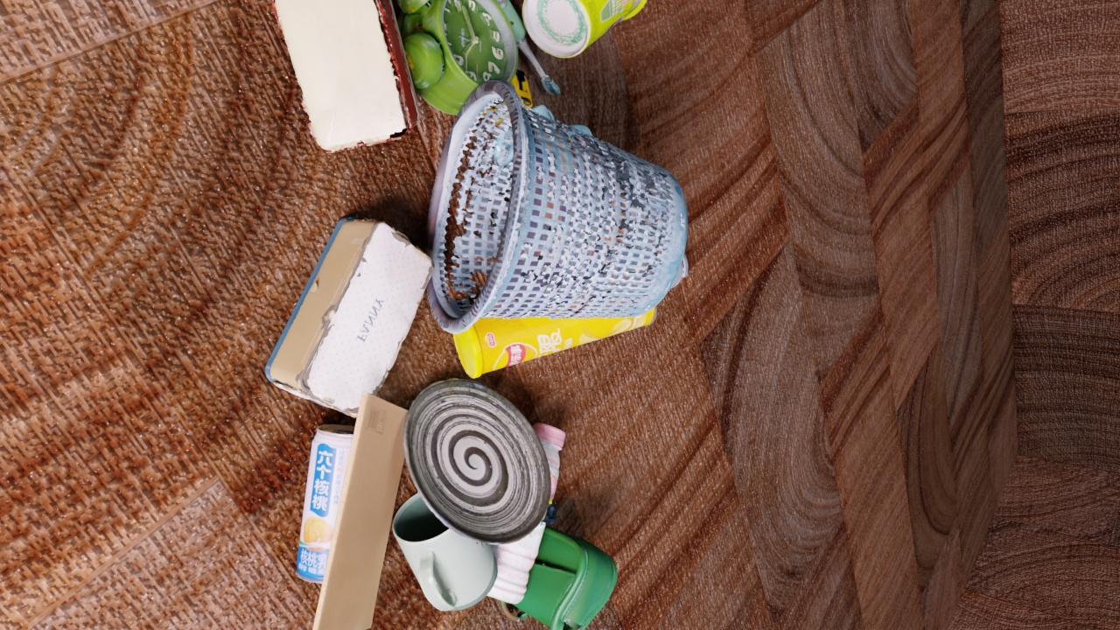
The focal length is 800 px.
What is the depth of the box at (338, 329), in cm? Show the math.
Edge pixels: (394, 228), (308, 400)
True size across the line of sight ≈ 17.4 cm
Size in pixels = √((394 - 308)² + (400 - 228)²) = 192 px
Depth = focal length · true size / size in pixels = 800 · 17.4 / 192 = 72.5 cm
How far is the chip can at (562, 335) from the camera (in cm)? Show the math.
Edge pixels: (462, 367), (655, 308)
True size across the line of sight ≈ 21.6 cm
Size in pixels = √((655 - 462)² + (367 - 308)²) = 202 px
Depth = focal length · true size / size in pixels = 800 · 21.6 / 202 = 85.5 cm
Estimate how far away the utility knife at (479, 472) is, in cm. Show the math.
Edge pixels: (405, 457), (545, 457)
True size across the line of sight ≈ 14.7 cm
Size in pixels = 545 - 405 = 140 px
Depth = focal length · true size / size in pixels = 800 · 14.7 / 140 = 84.0 cm
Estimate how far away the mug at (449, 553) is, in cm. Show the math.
Edge pixels: (393, 517), (491, 588)
True size across the line of sight ≈ 12.2 cm
Size in pixels = √((491 - 393)² + (588 - 517)²) = 121 px
Depth = focal length · true size / size in pixels = 800 · 12.2 / 121 = 80.7 cm
